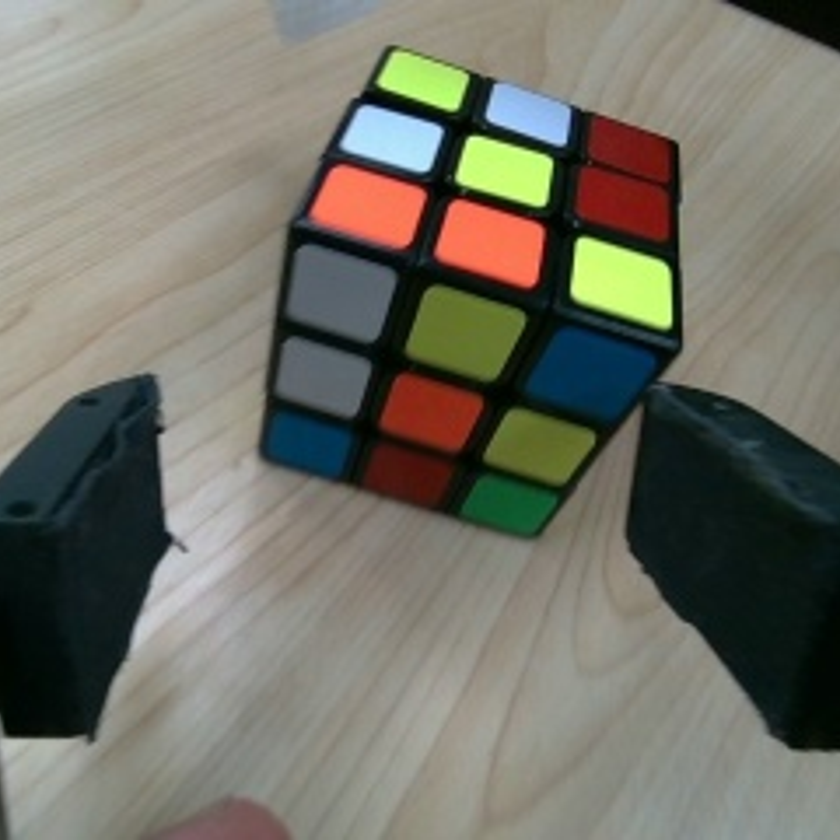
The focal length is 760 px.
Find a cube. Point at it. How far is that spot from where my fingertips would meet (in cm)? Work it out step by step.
Where the fingertips would meet: pixel (388, 433), depth ≈ 11.2 cm
Cube: pixel (474, 299), depth ≈ 10.9 cm
Forward = object depth - fingertip depth = 10.9 - 11.2 = -0.3 cm
Right of the fingertips ≈ 1.2 cm
Down from the fingertips ≈ -1.9 cm
Distance = √(forward² + right² + down²) = √((-0.3)² + 1.2² + (-1.9)²) = 2.3 cm
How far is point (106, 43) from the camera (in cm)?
23.3
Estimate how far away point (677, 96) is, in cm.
27.1
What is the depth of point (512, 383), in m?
0.118
